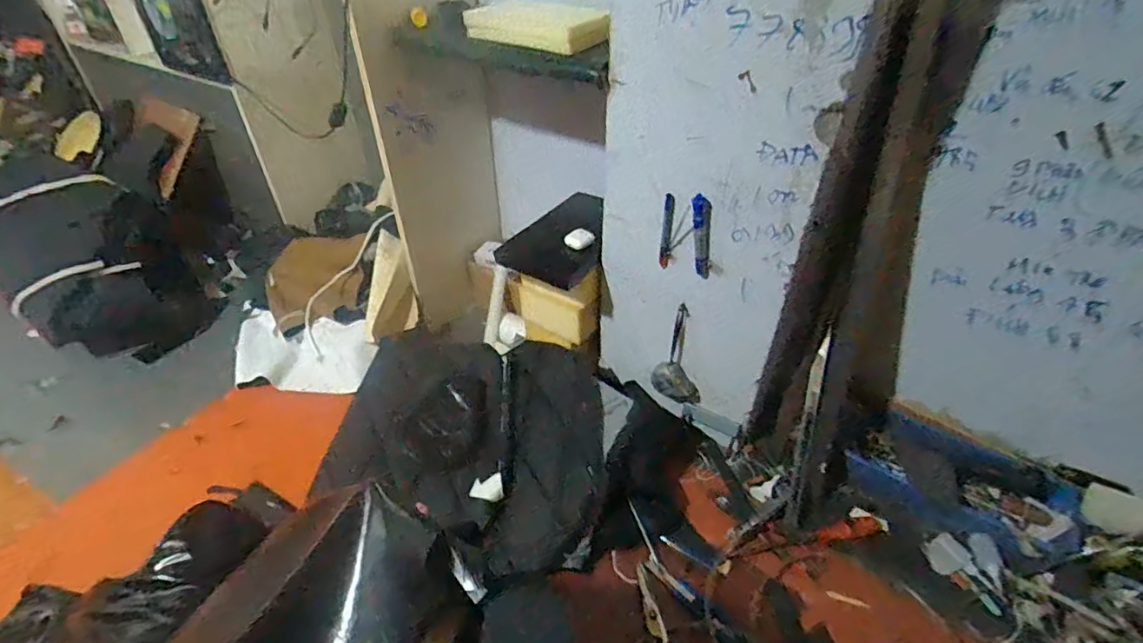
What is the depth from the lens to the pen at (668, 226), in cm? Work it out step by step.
Edges: (669, 193), (663, 268)
Physical span parallel to the image plane ≈ 12.0 cm
Apparent span = √((669 − 663)² + (268 − 193)²) = 75 px
Focal length ≈ 550 px
Distance = focal length × physical span ÷ apparent span = 550 × 12.0 ÷ 75 = 88.0 cm
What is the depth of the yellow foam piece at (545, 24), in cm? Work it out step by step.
Edges: (462, 15), (609, 35)
Physical span parallel to the image plane ≈ 22.6 cm
Apparent span = √((609 − 462)² + (35 − 15)²) = 148 px
Distance = focal length × physical span ÷ apparent span = 550 × 22.6 ÷ 148 = 84.0 cm
